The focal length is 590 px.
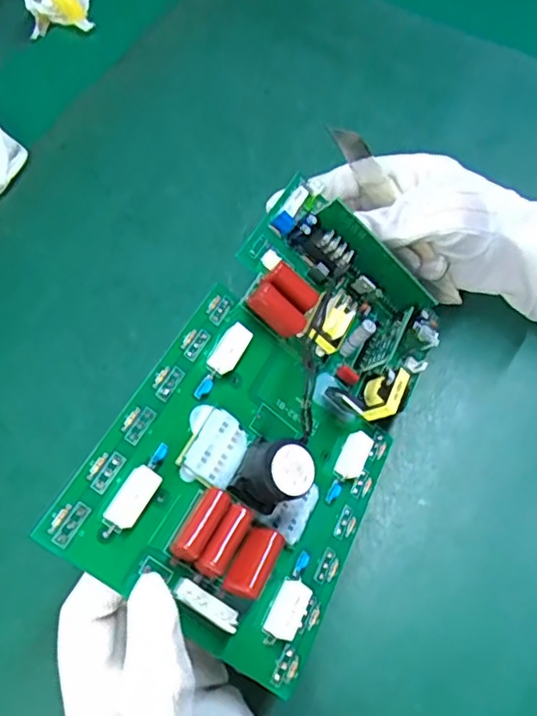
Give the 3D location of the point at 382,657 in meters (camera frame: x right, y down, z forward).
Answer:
(0.060, 0.157, 0.305)

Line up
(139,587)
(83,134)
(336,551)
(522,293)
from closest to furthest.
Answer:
(139,587), (336,551), (522,293), (83,134)

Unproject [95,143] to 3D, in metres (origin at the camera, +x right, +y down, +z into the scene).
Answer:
(-0.130, -0.162, 0.455)

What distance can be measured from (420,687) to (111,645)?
0.547 feet

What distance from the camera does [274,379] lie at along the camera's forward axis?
11.17 inches

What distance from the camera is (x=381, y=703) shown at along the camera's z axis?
11.59 inches

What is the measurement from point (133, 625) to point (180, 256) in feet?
0.860

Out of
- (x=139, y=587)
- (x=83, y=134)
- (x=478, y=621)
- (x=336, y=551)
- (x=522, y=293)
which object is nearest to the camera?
(x=139, y=587)

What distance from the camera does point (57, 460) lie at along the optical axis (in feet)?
1.178

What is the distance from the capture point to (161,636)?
0.690 feet

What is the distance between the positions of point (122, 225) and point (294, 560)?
27.3 cm

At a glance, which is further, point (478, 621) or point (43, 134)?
point (43, 134)

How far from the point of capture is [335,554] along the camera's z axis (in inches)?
10.79

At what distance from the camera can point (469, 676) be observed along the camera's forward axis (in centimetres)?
29.9

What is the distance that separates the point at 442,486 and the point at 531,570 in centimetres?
6.5

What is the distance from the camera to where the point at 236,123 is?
0.459m

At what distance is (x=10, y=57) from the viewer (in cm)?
50.0

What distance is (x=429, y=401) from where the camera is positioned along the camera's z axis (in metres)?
0.364

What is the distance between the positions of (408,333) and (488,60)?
300 millimetres

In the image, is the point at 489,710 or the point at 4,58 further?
the point at 4,58

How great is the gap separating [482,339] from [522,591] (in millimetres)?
153

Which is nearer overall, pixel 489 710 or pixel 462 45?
pixel 489 710

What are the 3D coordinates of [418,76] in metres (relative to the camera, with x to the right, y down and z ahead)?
(0.125, -0.234, 0.492)
